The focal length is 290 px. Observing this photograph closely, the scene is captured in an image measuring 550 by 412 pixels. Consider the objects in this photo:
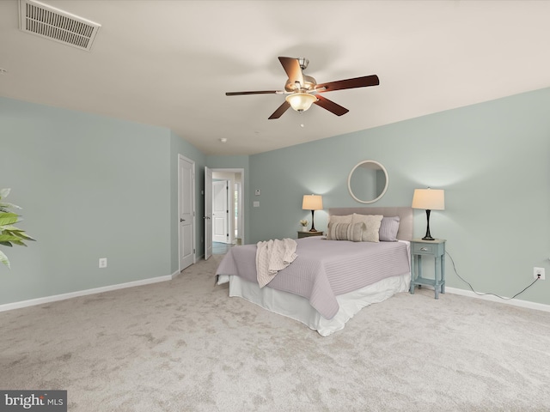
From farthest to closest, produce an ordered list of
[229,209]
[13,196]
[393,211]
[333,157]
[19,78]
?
[229,209], [333,157], [393,211], [13,196], [19,78]

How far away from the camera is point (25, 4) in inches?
67.1

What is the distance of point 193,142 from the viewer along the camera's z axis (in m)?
5.24

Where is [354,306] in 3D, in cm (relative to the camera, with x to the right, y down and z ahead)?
(80, 101, 285)

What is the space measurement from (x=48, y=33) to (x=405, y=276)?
423cm

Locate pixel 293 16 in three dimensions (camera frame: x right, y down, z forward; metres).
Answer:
(0.12, -1.20, 1.80)

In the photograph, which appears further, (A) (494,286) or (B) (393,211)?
(B) (393,211)

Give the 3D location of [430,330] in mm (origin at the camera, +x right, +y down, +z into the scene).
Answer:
(1354, 1086, 2475)

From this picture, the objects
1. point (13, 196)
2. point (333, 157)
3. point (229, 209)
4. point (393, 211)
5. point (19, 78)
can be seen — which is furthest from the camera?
point (229, 209)

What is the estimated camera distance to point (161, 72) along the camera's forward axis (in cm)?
254

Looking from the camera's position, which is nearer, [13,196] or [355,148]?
[13,196]

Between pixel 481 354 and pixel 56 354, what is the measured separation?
312 cm

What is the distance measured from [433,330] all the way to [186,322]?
223 cm

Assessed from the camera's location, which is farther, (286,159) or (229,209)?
(229,209)

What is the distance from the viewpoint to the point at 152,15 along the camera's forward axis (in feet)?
5.88

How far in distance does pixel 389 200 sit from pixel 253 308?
254 centimetres

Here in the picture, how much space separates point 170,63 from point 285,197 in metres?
3.64

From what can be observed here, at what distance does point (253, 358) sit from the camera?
6.66ft

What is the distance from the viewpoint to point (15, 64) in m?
2.41

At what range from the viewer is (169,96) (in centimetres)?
308

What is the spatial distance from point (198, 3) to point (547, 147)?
11.7ft

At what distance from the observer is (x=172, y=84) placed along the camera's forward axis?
278 cm

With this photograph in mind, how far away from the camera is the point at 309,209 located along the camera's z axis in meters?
4.93
